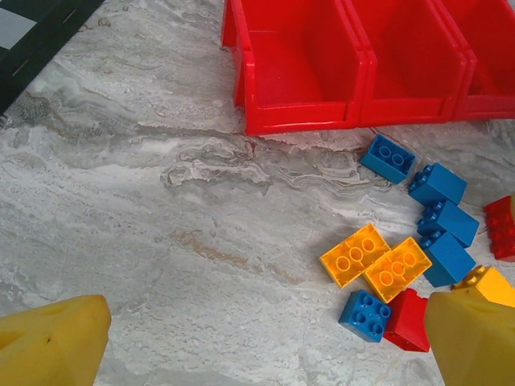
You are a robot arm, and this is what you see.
Input: Right or left: which way to slide the gripper toward the blue lego at (435, 184)?
Output: right
Input: How far do I need to slide sideways to line up with the long red plastic tray at (323, 64)?
Output: right: 6.6 centimetres
Input: distance gripper fingertips→the studs-up blue brick at (365, 315)?
Output: 19.8 centimetres
